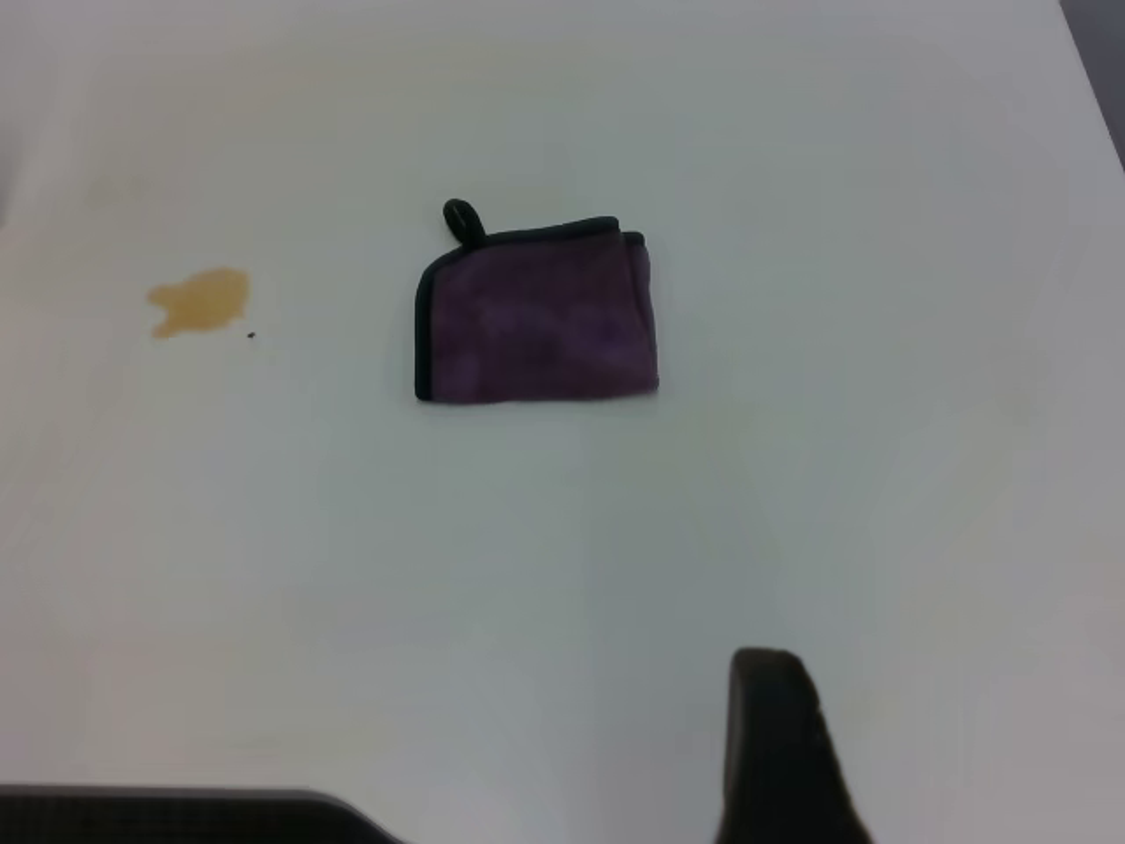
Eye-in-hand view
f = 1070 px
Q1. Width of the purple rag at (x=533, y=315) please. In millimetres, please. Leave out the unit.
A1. 126

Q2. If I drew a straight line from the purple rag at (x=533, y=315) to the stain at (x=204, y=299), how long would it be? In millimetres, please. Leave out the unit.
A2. 185

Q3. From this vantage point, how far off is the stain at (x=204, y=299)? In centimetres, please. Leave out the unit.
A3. 59.7

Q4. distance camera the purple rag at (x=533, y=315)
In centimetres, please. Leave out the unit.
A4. 57.5

